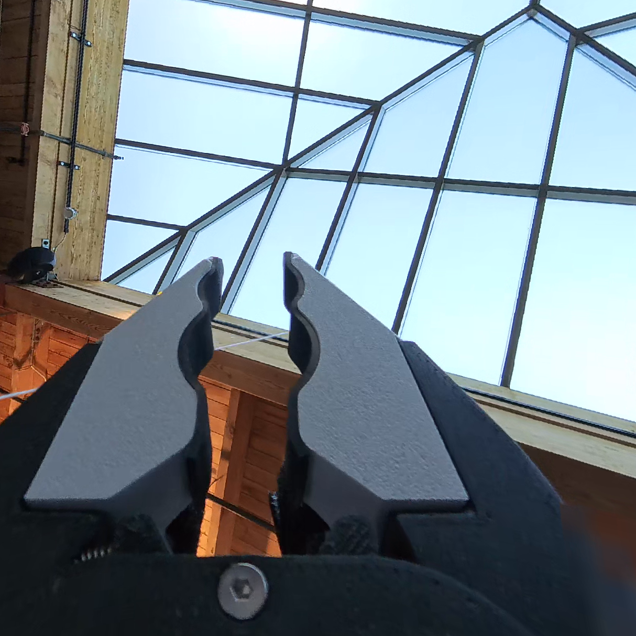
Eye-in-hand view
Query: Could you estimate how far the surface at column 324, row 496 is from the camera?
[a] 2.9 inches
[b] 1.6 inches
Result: [a] 2.9 inches
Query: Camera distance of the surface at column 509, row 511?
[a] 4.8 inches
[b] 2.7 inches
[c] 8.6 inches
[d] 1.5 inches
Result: [b] 2.7 inches
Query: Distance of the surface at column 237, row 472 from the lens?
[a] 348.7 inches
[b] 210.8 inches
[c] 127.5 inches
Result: [c] 127.5 inches
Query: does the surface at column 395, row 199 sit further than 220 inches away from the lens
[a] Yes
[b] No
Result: [b] No
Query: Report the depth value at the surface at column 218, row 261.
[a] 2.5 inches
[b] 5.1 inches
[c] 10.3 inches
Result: [b] 5.1 inches
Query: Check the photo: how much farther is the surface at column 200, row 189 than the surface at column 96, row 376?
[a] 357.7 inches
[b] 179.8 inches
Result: [b] 179.8 inches
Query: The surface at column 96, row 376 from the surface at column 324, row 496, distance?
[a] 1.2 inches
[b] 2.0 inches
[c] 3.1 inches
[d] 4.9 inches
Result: [b] 2.0 inches
